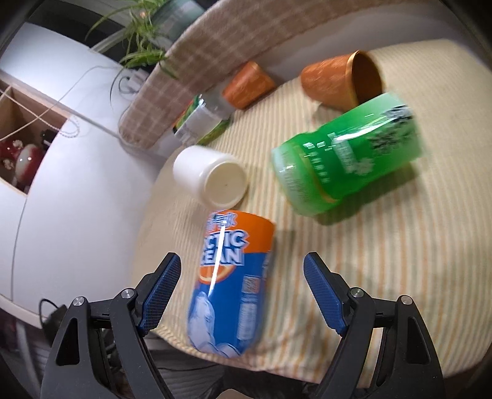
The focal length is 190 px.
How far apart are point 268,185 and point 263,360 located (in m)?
0.19

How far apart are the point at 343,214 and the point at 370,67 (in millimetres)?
159

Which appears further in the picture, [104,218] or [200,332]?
[104,218]

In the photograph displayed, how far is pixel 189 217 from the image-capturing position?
1.017 feet

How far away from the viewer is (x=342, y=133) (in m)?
0.11

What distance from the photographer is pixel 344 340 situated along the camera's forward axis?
0.05 m

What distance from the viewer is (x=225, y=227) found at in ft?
0.48

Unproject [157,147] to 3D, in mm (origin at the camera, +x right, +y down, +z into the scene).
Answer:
(-273, -181, 543)

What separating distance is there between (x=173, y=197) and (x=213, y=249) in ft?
0.90

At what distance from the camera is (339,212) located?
0.485ft

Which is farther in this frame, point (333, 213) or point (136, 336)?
point (333, 213)

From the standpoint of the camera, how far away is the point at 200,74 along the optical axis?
1.014ft

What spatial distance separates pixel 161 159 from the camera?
1.966 ft

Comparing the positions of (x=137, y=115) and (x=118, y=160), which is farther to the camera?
(x=118, y=160)

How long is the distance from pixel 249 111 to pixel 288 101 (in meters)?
0.08

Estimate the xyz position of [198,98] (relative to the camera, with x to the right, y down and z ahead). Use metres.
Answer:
(-0.080, -0.194, 0.300)

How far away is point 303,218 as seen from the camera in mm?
171
